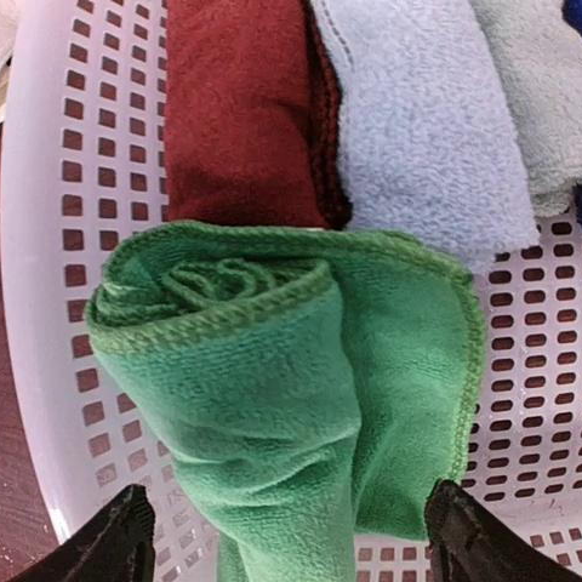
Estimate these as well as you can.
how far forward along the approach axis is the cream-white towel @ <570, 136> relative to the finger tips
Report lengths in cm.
3.7 cm
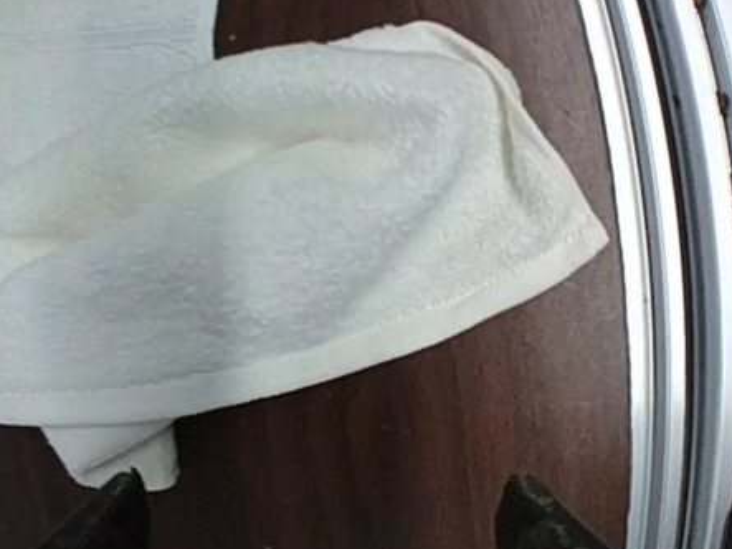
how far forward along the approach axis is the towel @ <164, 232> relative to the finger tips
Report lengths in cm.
7.8 cm
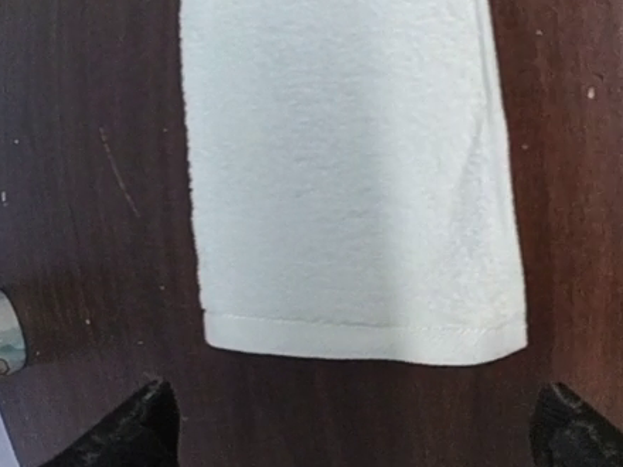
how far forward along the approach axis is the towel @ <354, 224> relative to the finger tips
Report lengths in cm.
7.7 cm
